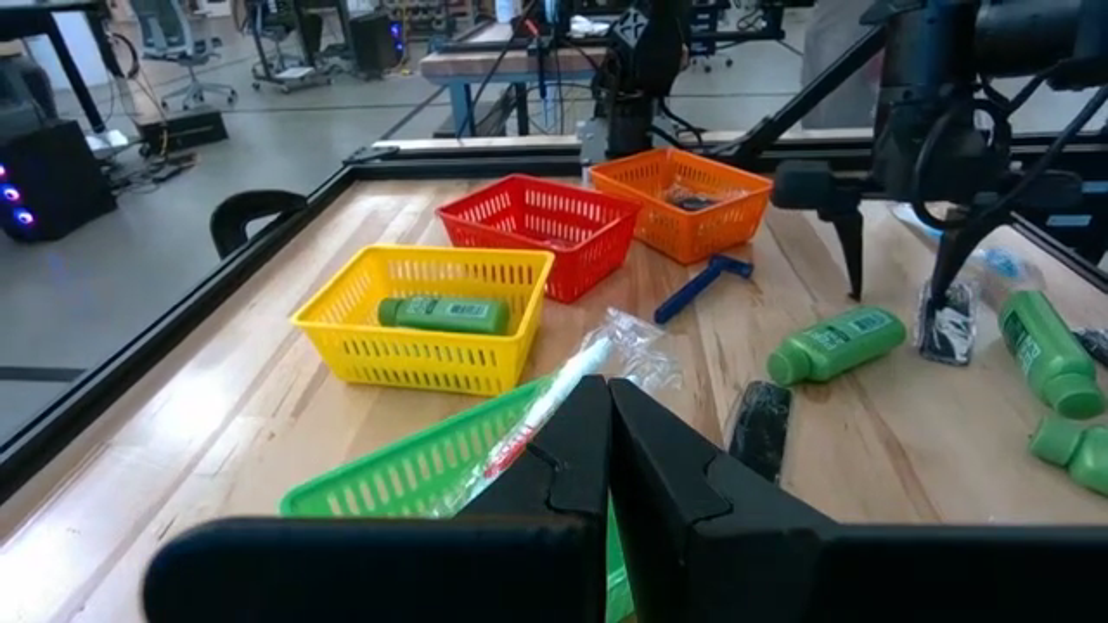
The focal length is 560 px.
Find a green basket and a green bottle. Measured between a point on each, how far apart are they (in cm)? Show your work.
Green basket: pixel (390, 485), depth ≈ 26.5 cm
Green bottle: pixel (856, 336), depth ≈ 36.6 cm
Gap across the image ≈ 28.3 cm
Depth gap = 36.6 − 26.5 = 10.1 cm
Straight-line distance = √(gap across the image² + depth gap²) = √(28.3² + 10.1²) = 30.0 cm
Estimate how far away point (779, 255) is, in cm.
51.7
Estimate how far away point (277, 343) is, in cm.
43.8
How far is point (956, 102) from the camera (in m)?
0.346
